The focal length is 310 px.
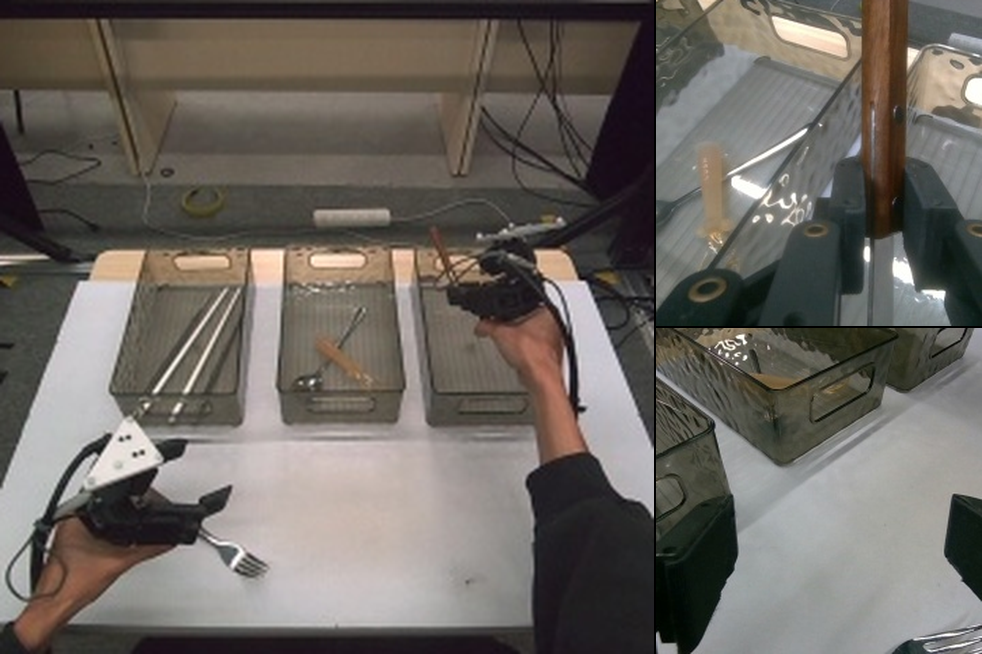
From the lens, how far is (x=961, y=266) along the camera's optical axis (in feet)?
0.20

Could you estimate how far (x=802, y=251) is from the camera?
0.205 ft

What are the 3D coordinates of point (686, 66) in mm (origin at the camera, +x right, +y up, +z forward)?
(-113, 83, 276)

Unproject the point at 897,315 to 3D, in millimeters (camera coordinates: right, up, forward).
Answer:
(51, -99, 192)

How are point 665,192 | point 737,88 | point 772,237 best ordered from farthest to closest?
point 737,88 → point 665,192 → point 772,237

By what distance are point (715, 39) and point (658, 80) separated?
65mm

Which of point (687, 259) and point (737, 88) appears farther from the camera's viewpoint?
point (737, 88)

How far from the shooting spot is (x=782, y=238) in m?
0.21

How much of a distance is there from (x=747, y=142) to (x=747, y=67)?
0.317 feet

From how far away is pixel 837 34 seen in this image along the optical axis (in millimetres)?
257

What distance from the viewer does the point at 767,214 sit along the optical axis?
180 mm

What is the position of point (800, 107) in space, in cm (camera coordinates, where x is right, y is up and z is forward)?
(-1.7, 5.4, 29.8)

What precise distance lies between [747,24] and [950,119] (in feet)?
0.71

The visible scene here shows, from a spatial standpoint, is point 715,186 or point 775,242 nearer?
point 775,242

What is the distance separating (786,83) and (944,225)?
0.27m

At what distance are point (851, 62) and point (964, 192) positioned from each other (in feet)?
0.49

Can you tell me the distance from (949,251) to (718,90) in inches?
11.57

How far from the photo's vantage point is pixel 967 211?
218mm

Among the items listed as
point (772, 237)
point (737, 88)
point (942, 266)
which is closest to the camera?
point (942, 266)

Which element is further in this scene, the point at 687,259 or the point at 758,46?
the point at 758,46

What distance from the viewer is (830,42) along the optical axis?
0.886 feet

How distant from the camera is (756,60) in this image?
1.116 ft

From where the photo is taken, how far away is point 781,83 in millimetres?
319
